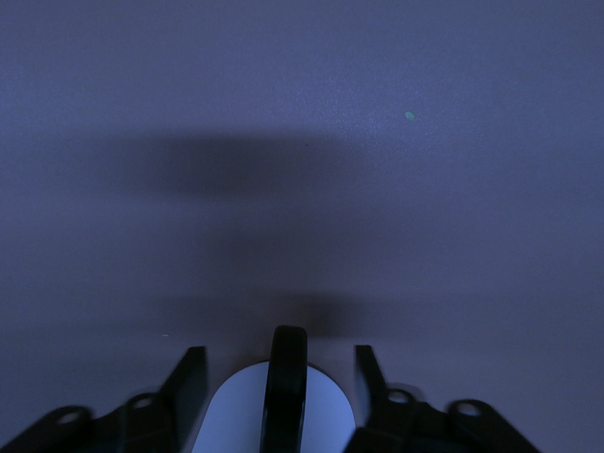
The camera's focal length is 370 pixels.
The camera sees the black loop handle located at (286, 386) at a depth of 6 in.
